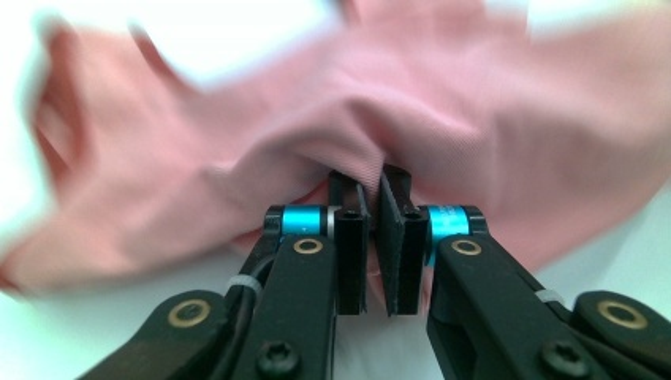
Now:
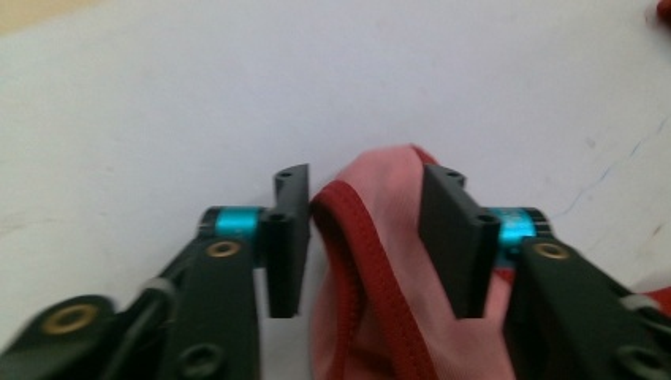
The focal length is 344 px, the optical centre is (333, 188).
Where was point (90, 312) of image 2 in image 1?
on the gripper
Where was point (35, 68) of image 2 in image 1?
out of view
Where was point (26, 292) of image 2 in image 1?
out of view
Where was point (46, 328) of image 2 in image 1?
on the gripper
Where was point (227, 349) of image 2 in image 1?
on the gripper
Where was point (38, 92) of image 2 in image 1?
out of view
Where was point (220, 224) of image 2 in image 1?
on the gripper
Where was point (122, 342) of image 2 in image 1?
on the gripper
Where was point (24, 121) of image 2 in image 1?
out of view
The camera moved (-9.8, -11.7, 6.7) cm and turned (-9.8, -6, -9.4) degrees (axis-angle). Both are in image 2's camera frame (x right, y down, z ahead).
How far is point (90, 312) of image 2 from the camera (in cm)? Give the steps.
In image 1: it moves with the camera, so can't triangulate
Estimated depth ≈ 5.5 cm
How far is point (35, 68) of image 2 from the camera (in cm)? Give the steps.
In image 1: out of view, so can't triangulate
Estimated depth ≈ 14.6 cm
